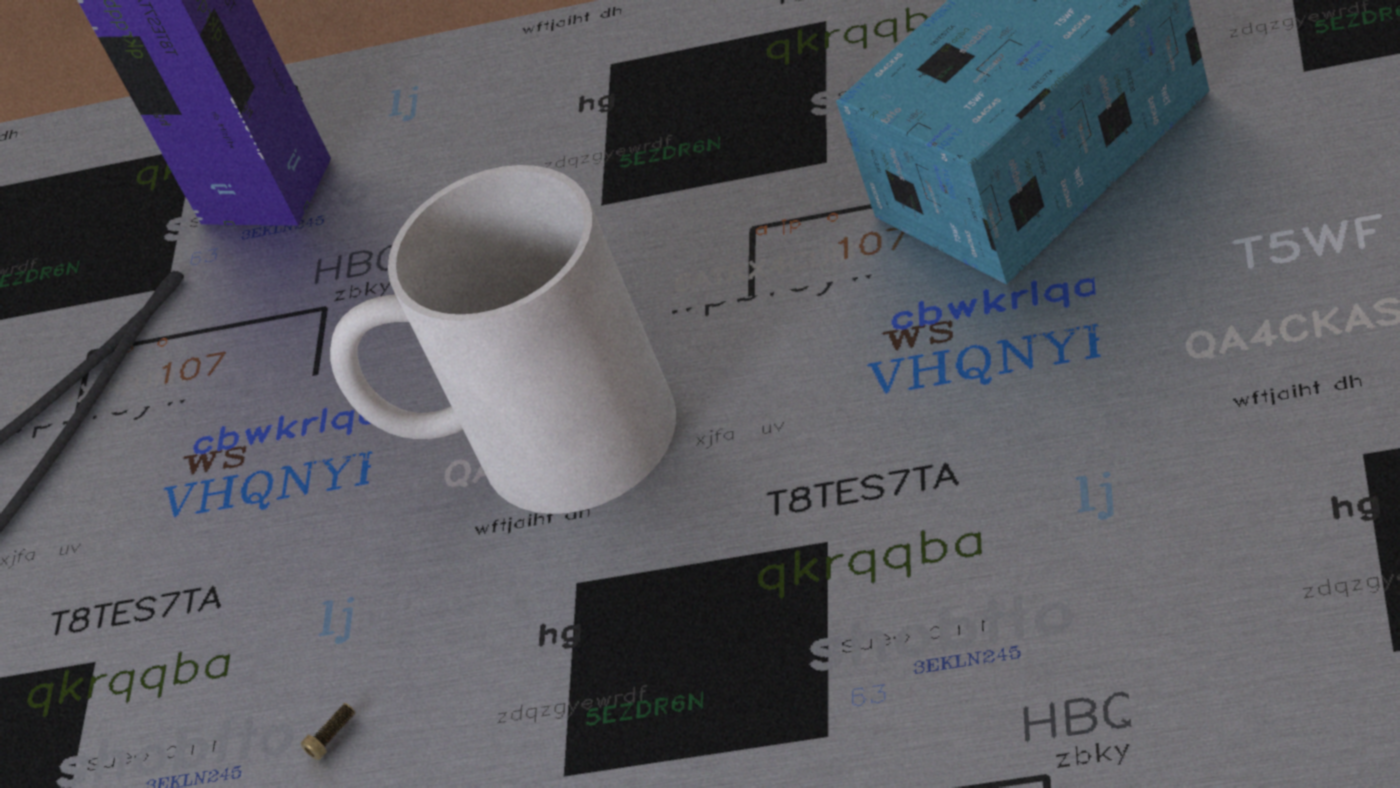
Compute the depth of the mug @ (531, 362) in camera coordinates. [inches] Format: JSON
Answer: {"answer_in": 44.6}
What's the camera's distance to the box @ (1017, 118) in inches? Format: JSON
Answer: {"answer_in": 46.1}
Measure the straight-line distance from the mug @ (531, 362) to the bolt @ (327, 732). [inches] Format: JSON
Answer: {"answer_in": 5.9}
